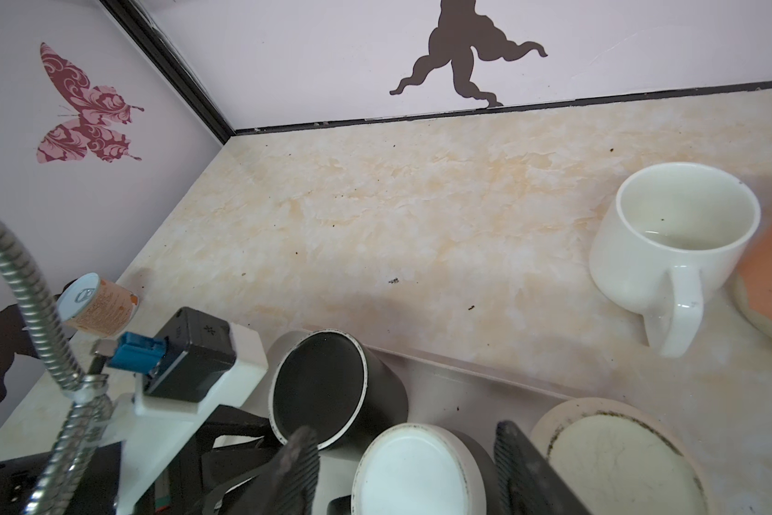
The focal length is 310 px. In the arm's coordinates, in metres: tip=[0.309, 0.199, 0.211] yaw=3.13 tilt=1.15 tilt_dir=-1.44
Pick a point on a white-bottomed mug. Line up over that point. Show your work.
White-bottomed mug: at (415, 494)
Where the gripper would land: (455, 473)
Offset right in the picture: about -0.023 m
Offset up in the picture: about -0.008 m
Picture right, in the arm's axes = (cos(yaw), sin(yaw)) = (cos(3.13), sin(3.13)) = (-1.000, 0.012)
Picture up, in the arm's axes = (-sin(yaw), cos(yaw)) = (-0.012, -1.000)
Move = offset right * picture right + offset up * picture up = -0.023 * (-1.000, 0.012) + (-0.008) * (-0.012, -1.000) = (0.023, 0.008) m
New position = tip + move = (0.309, 0.199) + (0.023, 0.008) = (0.332, 0.207) m
Distance to move = sqrt(0.023^2 + 0.008^2) = 0.024 m
Already lined up (within 0.02 m)? 0.024 >= 0.02, so no
